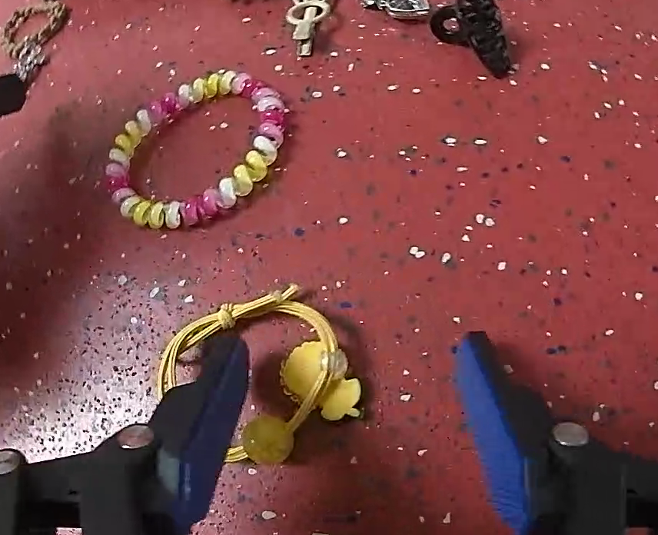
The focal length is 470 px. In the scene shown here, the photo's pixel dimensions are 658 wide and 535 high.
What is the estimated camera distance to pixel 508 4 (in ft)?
0.596

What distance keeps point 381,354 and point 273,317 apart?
0.034 meters

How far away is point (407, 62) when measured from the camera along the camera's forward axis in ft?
0.566

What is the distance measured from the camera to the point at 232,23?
7.75 inches

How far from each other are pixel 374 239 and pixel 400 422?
5.6 centimetres

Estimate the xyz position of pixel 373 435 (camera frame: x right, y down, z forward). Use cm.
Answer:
(1.2, 4.6, 12.3)

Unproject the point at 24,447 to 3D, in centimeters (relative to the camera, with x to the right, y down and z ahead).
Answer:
(-10.6, 6.5, 13.2)

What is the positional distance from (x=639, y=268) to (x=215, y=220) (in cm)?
14.1

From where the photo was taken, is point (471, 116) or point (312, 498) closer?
point (312, 498)

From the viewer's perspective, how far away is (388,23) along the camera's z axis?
18.3 cm

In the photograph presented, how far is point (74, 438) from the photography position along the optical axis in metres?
0.132

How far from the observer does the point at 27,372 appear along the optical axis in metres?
0.143

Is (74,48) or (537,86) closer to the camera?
(537,86)

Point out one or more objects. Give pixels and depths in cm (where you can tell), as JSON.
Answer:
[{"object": "yellow hair tie", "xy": [261, 372]}, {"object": "desk", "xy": [633, 201], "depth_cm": 13.7}]

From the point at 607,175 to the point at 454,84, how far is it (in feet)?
0.220

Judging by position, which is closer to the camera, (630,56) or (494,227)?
(494,227)

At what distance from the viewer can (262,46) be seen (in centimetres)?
18.7

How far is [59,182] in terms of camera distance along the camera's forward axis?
17.4 centimetres
